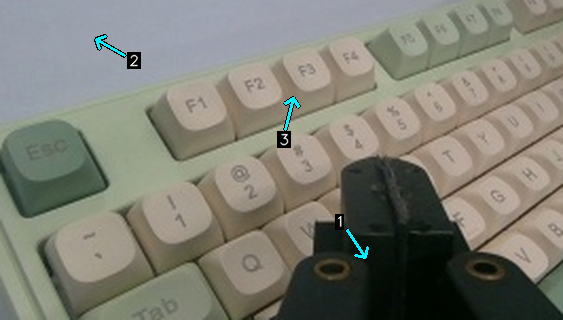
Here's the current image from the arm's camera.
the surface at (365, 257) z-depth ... 7.5 centimetres.
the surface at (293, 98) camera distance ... 14.3 centimetres.
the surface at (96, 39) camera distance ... 19.5 centimetres.
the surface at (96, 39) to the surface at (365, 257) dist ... 16.1 centimetres.
